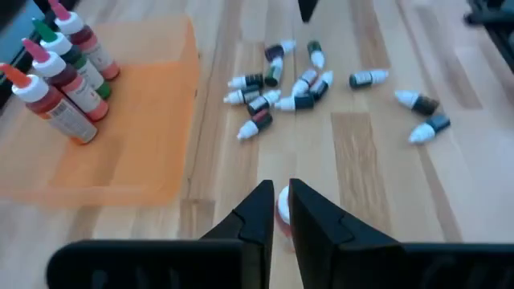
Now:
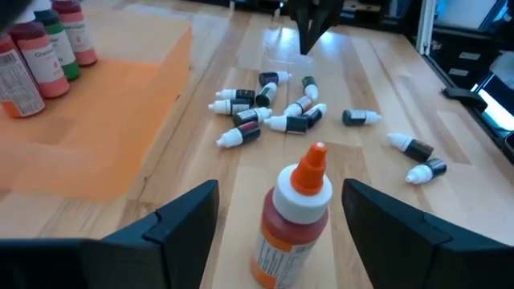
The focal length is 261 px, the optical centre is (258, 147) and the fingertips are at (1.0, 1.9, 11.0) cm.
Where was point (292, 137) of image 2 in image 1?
[302, 114]
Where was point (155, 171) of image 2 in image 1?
[194, 171]
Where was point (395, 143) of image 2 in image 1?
[402, 101]
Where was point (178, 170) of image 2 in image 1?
[212, 167]
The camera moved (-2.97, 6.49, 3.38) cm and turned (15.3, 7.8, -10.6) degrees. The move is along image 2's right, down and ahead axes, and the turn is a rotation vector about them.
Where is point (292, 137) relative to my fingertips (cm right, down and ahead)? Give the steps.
In image 1: (302, 114)
Lens distortion: small
Without the rotation = (302, 114) rotated by (-15.3, -7.8, 10.6) degrees = (265, 189)
Disparity in y = 189 - 137 = 52 px
Pixels from centre = 189 - 147 = 42 px
Depth = (focal length * move down - pixels from centre * move ahead) / disparity = (261 * 6.49 - 42 * 3.38) / 52 = (1693.89 - 141.96) / 52 = 1551.93 / 52 = 29.8 cm
Right of the camera = (x - centre x) * depth / focal length = (292 - 258) * 29.8 / 261 = 3.9 cm
Down from the camera = (y - centre y) * depth / focal length = (137 - 147) * 29.8 / 261 = -1.1 cm
From the fingertips = (right, down, depth) - fingertips = (3.9, -1.1, 29.8) - (1.0, 1.9, 11.0) = (2.9, -3.0, 18.8) cm
Would closing now pinch that exact spot? no
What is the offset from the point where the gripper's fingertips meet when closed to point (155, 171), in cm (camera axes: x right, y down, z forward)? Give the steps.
In image 1: (194, 171)
Lens distortion: small
Without the rotation = (194, 171) rotated by (-15.3, -7.8, 10.6) degrees = (139, 230)
Disparity in y = 230 - 171 = 59 px
Pixels from centre = 230 - 147 = 83 px
Depth = (focal length * move down - pixels from centre * move ahead) / disparity = (261 * 6.49 - 83 * 3.38) / 59 = (1693.89 - 280.54) / 59 = 1413.35 / 59 = 24.0 cm
Right of the camera = (x - centre x) * depth / focal length = (155 - 258) * 24.0 / 261 = -9.5 cm
Down from the camera = (y - centre y) * depth / focal length = (171 - 147) * 24.0 / 261 = 2.2 cm
From the fingertips = (right, down, depth) - fingertips = (-9.5, 2.2, 24.0) - (1.0, 1.9, 11.0) = (-10.5, 0.3, 13.0) cm
Would closing now pinch that exact spot? no
